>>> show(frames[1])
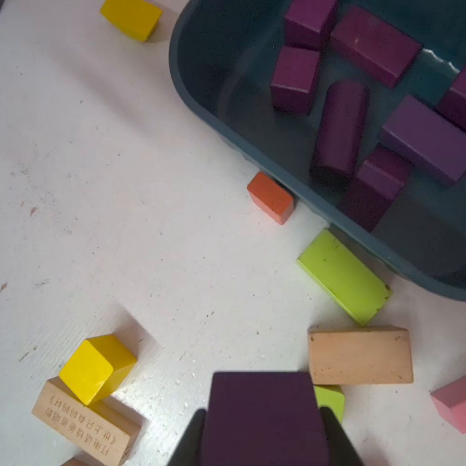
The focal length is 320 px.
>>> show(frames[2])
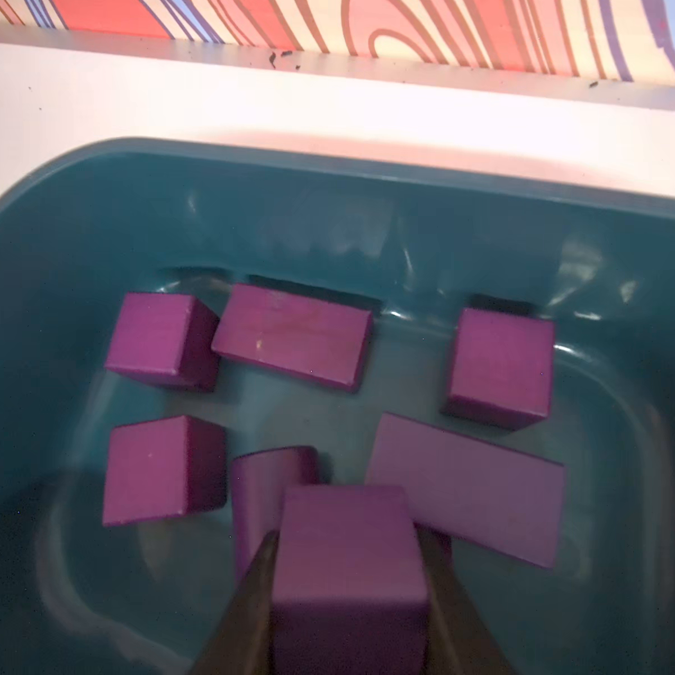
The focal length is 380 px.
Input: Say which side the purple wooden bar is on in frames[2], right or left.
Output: right
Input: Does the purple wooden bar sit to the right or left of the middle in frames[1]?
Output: right
